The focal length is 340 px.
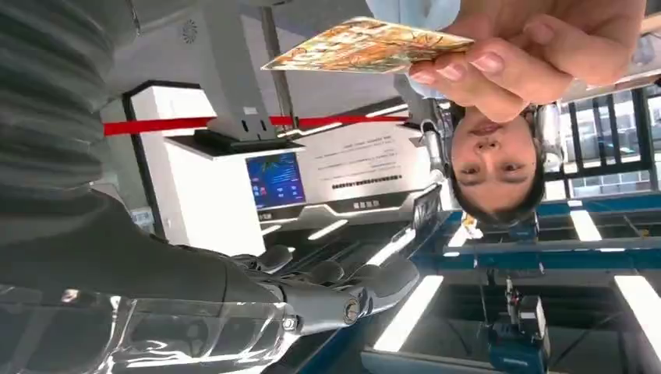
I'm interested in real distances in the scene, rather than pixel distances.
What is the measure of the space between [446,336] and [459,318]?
10.97 inches

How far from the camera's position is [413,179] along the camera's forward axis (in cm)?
711.4

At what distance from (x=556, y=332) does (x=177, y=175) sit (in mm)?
3644

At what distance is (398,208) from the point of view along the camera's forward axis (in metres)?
7.125

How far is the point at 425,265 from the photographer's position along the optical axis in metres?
4.377

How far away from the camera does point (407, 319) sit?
2.945 meters

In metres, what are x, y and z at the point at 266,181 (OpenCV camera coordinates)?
(-1.562, -0.208, 8.159)

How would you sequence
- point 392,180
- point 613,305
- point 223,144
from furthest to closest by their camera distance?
point 392,180
point 613,305
point 223,144

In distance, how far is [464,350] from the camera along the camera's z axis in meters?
2.908

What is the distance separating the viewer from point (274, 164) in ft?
26.442

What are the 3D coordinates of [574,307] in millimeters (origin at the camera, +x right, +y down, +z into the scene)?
(2215, 1070, 3032)

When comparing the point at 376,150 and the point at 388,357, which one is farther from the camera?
the point at 376,150

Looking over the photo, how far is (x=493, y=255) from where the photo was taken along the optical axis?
402.6 cm

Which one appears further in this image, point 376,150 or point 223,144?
point 376,150

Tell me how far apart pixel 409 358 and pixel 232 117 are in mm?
2021

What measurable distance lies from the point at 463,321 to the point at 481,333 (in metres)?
0.217

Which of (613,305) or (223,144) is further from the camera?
(613,305)

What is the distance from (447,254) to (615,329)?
1.828m

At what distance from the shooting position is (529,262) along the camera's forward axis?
376.2 cm

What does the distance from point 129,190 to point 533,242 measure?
4556mm

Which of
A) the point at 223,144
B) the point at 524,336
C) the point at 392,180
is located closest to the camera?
the point at 223,144

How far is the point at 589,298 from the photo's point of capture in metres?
3.093

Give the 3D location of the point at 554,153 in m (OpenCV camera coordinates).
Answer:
(1.111, -0.182, 1.662)
